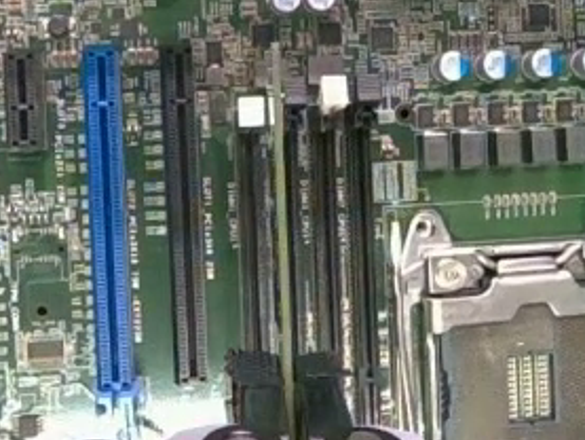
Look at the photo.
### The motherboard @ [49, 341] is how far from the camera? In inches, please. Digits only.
9.0

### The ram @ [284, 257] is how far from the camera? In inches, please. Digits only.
8.7

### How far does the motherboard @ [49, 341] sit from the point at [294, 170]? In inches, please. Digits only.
3.2

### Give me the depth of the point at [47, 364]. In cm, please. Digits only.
22.9

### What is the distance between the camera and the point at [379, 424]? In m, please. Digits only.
0.240

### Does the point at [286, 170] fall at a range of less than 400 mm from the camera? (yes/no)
Yes

